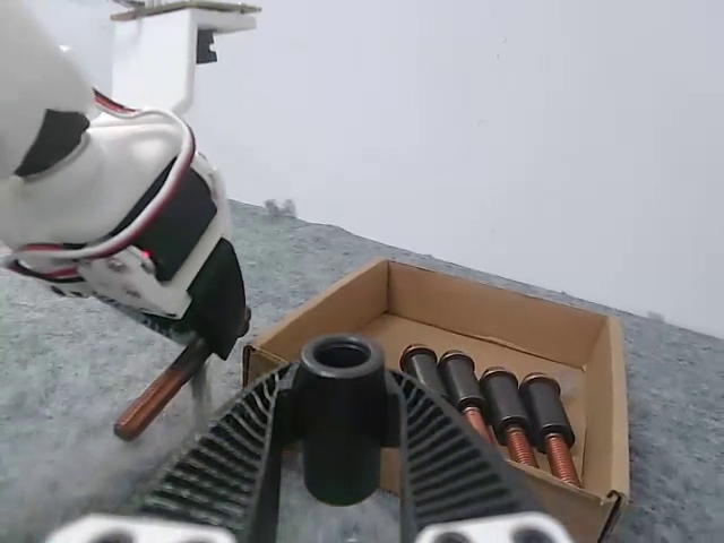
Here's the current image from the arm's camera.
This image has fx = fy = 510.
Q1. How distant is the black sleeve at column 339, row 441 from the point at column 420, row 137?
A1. ~40.0cm

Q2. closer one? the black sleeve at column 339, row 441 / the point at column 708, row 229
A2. The black sleeve at column 339, row 441

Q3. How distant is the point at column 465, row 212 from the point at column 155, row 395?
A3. ~34.7cm

